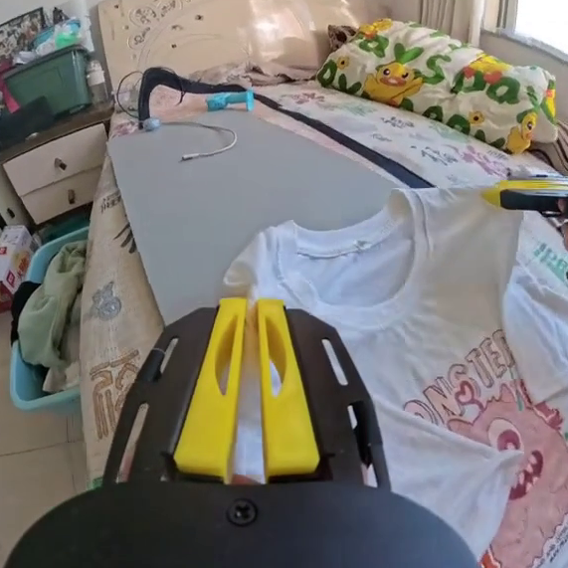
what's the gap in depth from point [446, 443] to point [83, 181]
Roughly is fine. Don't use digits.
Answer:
Eighty-seven centimetres
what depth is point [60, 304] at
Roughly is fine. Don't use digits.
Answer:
Forty-eight centimetres
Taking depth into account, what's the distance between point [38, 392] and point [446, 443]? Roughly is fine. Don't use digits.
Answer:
Seventy-eight centimetres
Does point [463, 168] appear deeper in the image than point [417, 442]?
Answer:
Yes
